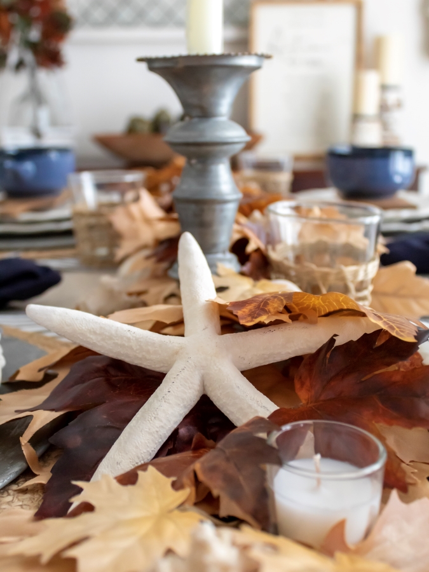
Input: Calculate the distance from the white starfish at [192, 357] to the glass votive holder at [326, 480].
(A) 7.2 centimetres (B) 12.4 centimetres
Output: B
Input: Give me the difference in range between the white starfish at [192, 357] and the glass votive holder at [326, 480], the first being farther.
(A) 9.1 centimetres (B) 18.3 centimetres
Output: A
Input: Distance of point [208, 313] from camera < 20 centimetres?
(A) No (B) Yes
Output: A
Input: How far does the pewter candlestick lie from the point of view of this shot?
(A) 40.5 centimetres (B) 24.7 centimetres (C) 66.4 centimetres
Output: C
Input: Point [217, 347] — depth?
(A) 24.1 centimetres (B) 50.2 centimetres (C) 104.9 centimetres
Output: B
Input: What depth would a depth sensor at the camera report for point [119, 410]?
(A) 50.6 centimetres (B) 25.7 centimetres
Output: A
